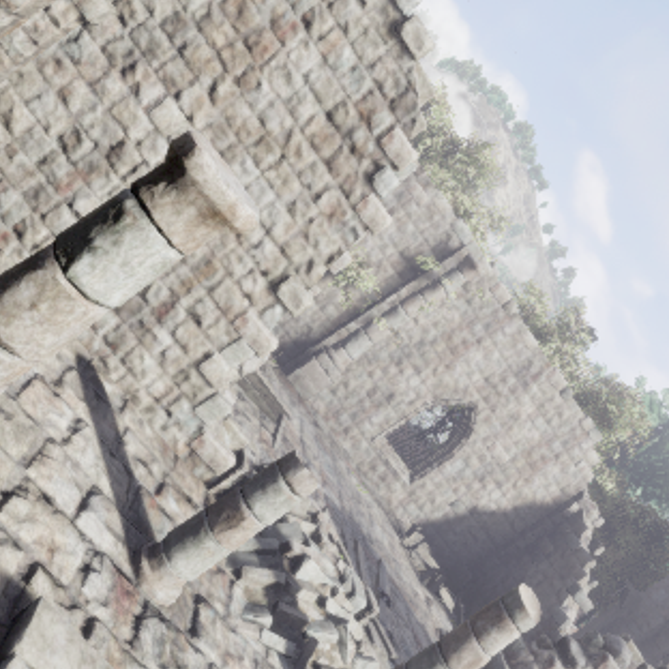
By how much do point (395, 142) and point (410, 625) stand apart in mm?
11777

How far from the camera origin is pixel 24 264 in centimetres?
370

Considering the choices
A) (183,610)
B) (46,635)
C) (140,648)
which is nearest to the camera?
(46,635)

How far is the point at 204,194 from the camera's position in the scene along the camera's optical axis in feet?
11.4

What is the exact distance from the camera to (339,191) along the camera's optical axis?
994 centimetres

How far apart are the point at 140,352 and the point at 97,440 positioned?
5.53 feet

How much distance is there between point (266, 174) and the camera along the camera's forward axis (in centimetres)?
976

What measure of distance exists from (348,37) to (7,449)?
22.0 ft

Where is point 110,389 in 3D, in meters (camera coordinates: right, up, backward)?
(-3.28, -0.73, -10.43)

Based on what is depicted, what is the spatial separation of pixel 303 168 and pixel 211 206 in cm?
652

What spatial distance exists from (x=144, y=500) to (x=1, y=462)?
8.04 feet

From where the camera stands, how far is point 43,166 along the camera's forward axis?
30.9 ft

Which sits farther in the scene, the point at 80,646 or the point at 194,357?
the point at 194,357

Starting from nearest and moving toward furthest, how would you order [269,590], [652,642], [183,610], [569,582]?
[183,610]
[269,590]
[569,582]
[652,642]

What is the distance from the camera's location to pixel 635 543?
30040mm

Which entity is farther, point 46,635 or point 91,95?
point 91,95

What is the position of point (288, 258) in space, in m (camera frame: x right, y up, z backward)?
(-0.67, 1.19, -10.20)

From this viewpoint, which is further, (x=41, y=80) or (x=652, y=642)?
(x=652, y=642)

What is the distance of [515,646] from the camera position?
13453 mm

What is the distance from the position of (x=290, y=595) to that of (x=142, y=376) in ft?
13.0

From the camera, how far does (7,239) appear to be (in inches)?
384

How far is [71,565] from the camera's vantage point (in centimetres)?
740

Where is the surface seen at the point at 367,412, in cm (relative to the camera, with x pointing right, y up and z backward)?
(109, -230, -2183)
